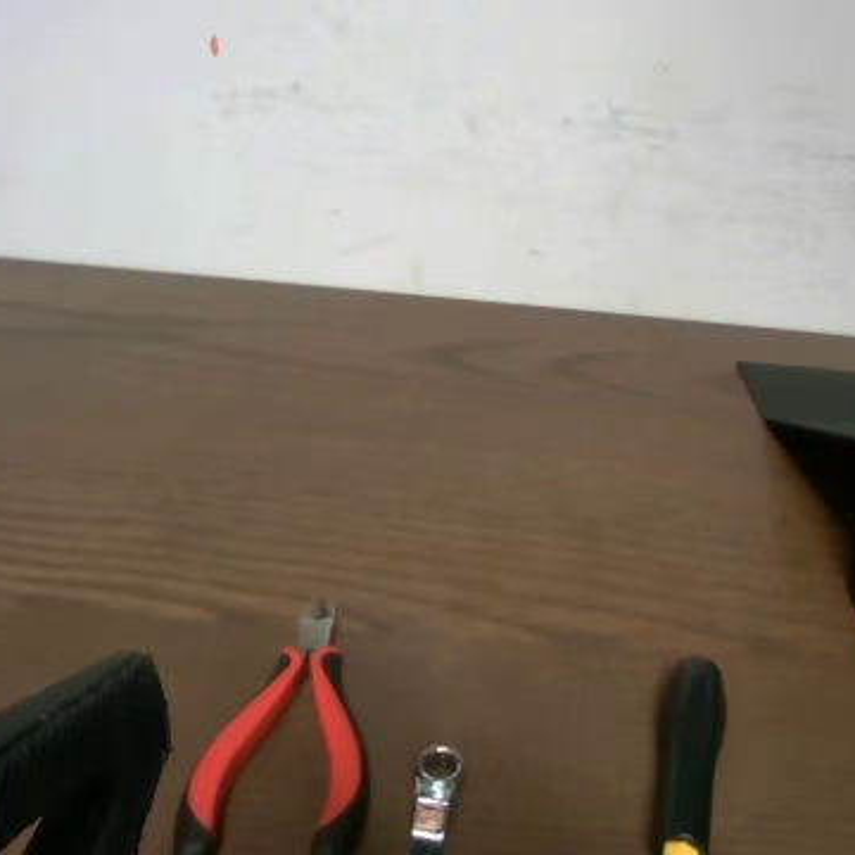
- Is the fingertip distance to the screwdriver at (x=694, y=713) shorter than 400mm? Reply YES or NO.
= YES.
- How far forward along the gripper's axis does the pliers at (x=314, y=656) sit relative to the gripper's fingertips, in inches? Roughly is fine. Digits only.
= 6
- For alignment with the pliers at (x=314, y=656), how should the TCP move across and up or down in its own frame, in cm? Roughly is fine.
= left 9 / down 13
